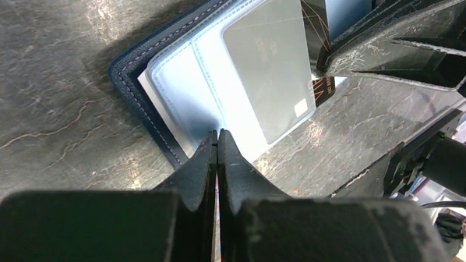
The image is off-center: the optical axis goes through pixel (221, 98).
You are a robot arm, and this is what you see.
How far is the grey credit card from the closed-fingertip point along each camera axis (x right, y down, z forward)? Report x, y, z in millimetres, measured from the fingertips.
22, -45, -12
